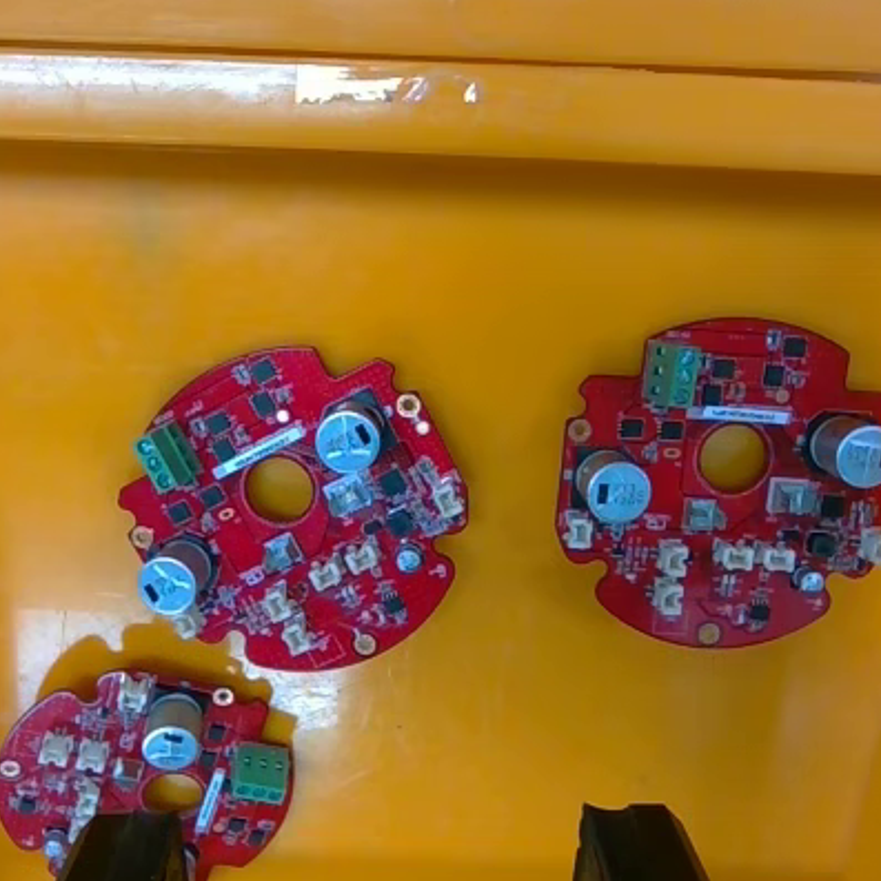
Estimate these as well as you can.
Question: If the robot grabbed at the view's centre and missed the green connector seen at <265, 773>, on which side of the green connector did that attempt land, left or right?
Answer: Right

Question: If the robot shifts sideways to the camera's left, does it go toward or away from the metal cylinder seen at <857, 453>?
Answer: Away from

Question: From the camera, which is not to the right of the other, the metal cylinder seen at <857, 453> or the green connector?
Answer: The green connector

